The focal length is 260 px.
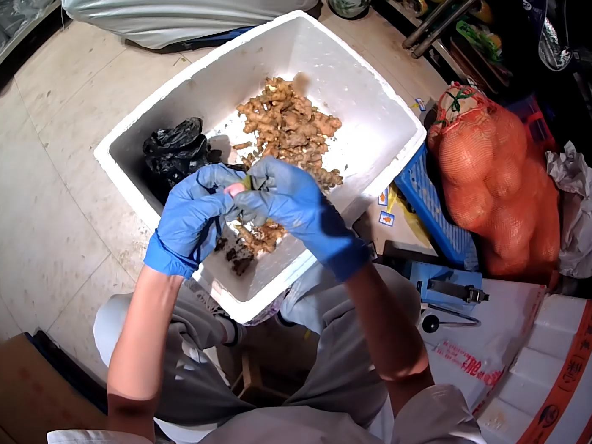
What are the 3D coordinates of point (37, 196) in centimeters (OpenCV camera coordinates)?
(-88.0, -10.5, 55.8)

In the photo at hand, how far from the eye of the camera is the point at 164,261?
213 millimetres

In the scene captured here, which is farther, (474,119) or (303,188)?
(474,119)

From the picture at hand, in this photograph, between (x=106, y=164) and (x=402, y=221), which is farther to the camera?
(x=402, y=221)

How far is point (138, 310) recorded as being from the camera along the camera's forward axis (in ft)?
0.707

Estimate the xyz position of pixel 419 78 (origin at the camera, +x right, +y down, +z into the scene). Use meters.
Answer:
(0.568, -0.632, 0.934)

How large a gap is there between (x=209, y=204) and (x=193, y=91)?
0.390 m

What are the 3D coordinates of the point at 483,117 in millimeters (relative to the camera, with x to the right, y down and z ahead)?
(499, -271, 505)

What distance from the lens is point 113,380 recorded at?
209 millimetres

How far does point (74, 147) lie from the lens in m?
0.611

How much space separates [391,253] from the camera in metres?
0.821

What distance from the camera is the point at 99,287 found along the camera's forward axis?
2.003 feet

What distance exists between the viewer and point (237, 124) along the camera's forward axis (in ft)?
2.326

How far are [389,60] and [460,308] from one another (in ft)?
3.086

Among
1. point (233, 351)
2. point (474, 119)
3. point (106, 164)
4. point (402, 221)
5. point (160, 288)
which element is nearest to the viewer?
point (160, 288)

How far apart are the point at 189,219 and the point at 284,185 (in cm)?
9.3

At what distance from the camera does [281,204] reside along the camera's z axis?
0.748 feet

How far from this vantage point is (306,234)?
234 mm

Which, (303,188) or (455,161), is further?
(455,161)

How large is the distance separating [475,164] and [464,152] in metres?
0.039

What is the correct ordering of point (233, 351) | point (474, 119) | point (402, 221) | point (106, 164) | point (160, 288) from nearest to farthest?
1. point (160, 288)
2. point (106, 164)
3. point (474, 119)
4. point (233, 351)
5. point (402, 221)

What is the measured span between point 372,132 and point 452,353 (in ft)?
2.054

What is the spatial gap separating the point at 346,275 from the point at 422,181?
0.574m
